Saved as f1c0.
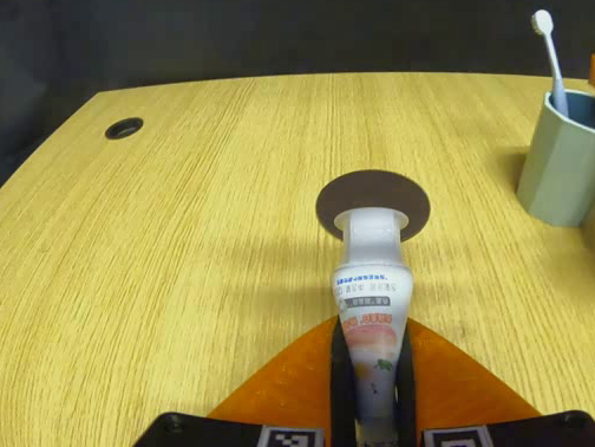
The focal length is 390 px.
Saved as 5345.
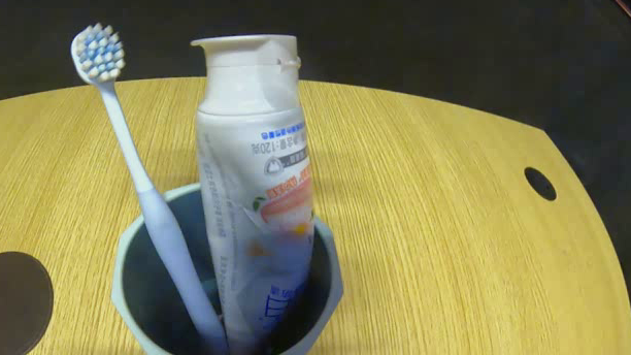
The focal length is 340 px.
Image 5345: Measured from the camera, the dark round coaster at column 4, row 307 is 136 mm away.
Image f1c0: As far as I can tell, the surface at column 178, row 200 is 421 mm from the camera.
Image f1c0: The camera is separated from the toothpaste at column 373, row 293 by 121 mm.
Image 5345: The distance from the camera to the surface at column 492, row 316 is 230 mm.
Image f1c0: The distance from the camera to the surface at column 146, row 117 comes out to 582 mm.
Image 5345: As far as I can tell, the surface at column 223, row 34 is 311 mm from the camera.
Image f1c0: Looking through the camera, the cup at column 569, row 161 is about 252 mm away.
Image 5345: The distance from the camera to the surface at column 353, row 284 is 223 mm.
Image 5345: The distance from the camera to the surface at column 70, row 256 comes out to 181 mm.
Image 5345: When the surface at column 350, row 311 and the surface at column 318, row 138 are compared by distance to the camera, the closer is the surface at column 350, row 311.
